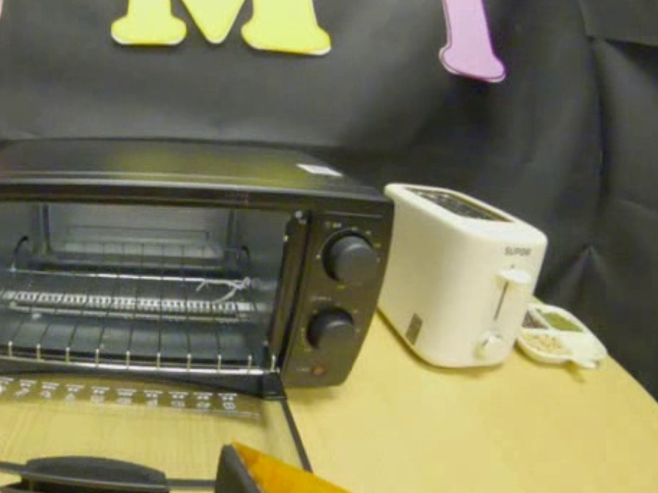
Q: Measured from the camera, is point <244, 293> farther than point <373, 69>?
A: no
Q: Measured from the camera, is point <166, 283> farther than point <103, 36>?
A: no
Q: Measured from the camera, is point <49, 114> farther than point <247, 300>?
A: yes
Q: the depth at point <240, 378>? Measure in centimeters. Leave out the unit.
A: 35.6
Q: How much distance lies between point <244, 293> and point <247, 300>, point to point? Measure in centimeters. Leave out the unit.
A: 1.7
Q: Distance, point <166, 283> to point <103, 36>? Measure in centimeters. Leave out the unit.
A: 43.7
